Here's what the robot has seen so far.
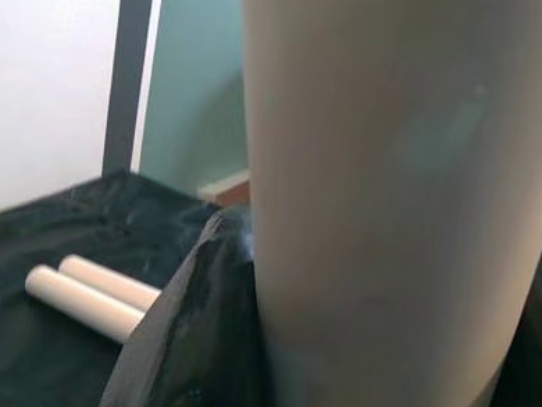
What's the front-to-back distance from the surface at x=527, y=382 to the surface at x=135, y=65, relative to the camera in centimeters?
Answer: The gap is 85.0 cm.
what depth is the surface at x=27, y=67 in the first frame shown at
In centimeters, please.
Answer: It's roughly 71.0 cm from the lens.
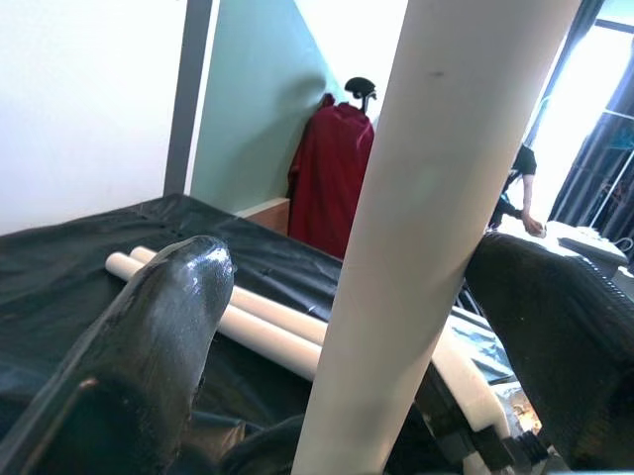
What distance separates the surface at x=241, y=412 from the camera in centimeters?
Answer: Close to 39.0 cm.
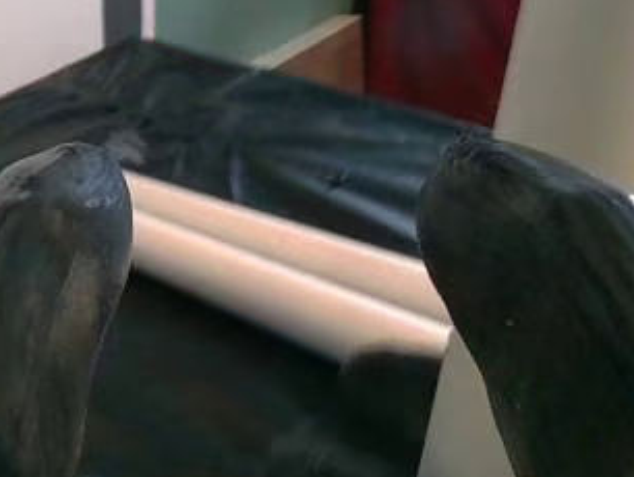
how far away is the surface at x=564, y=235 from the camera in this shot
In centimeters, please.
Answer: Looks like 7.7 cm.
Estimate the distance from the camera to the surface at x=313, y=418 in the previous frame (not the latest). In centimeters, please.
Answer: It's about 11.3 cm away.
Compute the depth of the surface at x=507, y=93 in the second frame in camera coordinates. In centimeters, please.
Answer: Roughly 7.3 cm from the viewpoint.
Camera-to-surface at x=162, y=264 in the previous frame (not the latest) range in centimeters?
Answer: 7.5 cm.
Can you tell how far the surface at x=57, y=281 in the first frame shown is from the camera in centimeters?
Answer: 56.7 cm or so.
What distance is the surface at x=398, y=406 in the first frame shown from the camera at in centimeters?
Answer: Somewhere near 6.2 cm.
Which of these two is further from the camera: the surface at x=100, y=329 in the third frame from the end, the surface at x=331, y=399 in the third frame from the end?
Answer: The surface at x=100, y=329 in the third frame from the end is deeper.
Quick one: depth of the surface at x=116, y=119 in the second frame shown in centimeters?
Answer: About 69.7 cm from the camera.
